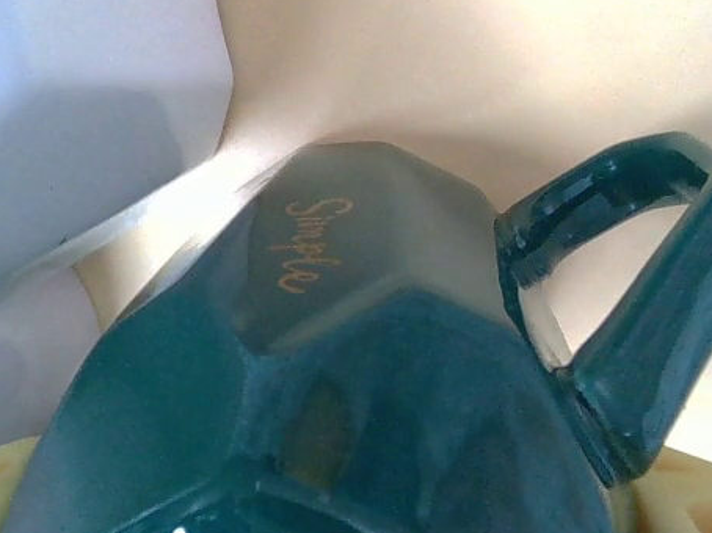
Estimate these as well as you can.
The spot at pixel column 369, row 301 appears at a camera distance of 7 centimeters.
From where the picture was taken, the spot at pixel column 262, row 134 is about 15 centimeters away.
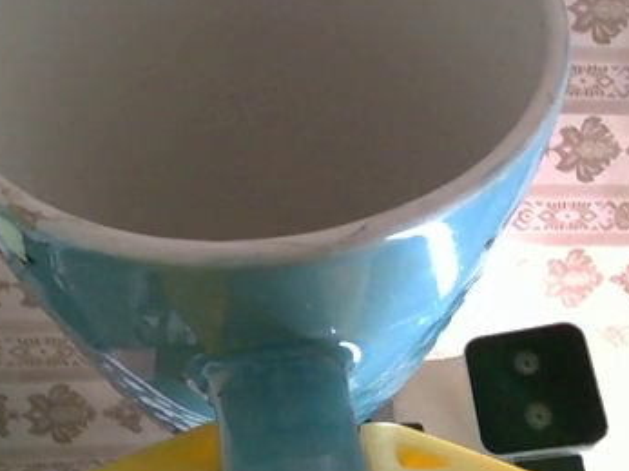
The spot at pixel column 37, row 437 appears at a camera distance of 73 centimeters.
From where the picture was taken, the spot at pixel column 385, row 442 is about 8 centimeters away.
